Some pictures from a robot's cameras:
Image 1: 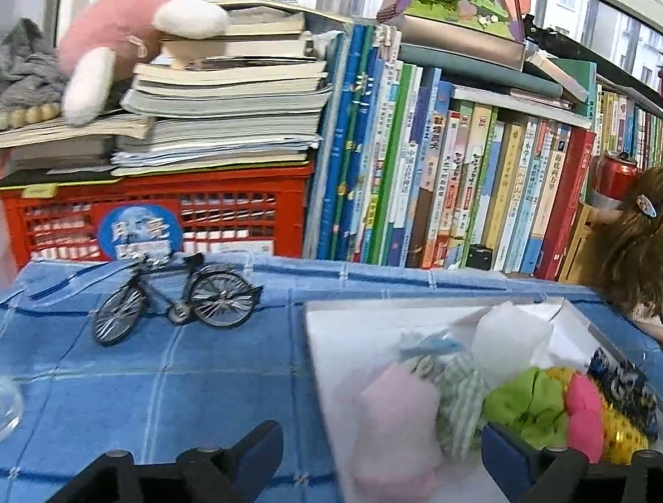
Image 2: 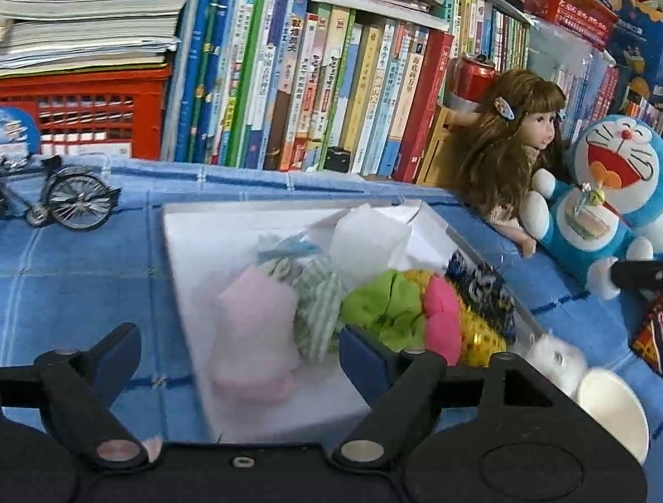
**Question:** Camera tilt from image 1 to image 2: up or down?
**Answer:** down

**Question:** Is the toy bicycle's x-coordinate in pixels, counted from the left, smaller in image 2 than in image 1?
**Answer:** yes

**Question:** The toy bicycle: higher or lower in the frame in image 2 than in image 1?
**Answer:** higher

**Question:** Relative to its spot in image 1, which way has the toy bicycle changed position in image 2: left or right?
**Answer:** left

